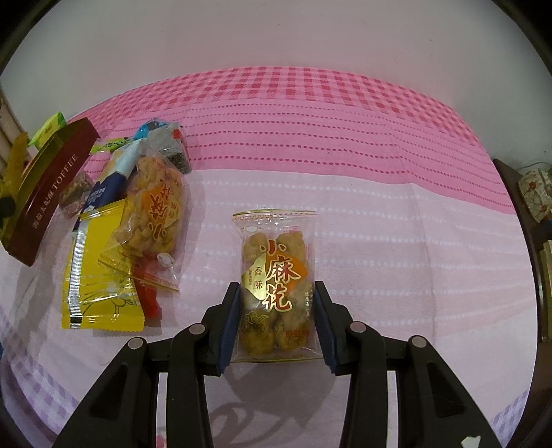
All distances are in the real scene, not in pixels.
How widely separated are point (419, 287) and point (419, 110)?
0.951 ft

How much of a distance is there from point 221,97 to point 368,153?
8.12 inches

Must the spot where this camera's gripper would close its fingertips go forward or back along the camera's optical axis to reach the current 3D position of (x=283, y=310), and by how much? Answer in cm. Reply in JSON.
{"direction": "back", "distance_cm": 3.0}

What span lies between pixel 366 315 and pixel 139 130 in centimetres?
27.0

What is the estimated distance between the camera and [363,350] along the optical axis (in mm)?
61

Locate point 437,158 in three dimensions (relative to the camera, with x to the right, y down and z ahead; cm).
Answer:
(19.0, -8.8, 18.4)

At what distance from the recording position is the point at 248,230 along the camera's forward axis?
12.5 centimetres

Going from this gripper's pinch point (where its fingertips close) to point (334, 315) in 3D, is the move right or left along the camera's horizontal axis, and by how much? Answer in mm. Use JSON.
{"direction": "right", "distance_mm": 24}

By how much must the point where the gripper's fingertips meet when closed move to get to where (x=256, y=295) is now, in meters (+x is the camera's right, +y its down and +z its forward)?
(-0.011, -0.005, -0.027)

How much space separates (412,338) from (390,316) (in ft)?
0.188

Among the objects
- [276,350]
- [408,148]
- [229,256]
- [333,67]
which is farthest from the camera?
[333,67]

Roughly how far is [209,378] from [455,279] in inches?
7.59

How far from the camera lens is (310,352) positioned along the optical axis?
0.315 ft

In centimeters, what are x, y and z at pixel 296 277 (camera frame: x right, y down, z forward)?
(1.0, 2.3, 10.6)

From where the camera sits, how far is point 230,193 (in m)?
0.162

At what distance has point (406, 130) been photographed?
20.4 cm

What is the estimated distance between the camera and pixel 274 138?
0.191m

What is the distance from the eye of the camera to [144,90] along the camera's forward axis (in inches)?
11.87

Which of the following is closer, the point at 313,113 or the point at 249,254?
the point at 249,254

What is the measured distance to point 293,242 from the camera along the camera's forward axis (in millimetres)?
116

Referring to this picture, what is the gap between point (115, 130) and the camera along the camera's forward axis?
0.757 ft

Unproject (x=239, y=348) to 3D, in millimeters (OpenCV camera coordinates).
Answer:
(-19, 59, 97)

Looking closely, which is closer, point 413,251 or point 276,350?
point 276,350

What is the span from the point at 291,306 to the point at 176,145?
155 millimetres

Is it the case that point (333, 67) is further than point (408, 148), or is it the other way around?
point (333, 67)

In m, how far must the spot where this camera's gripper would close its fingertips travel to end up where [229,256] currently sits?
0.039

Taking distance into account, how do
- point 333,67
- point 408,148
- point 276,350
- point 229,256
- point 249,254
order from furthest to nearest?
point 333,67, point 408,148, point 229,256, point 249,254, point 276,350
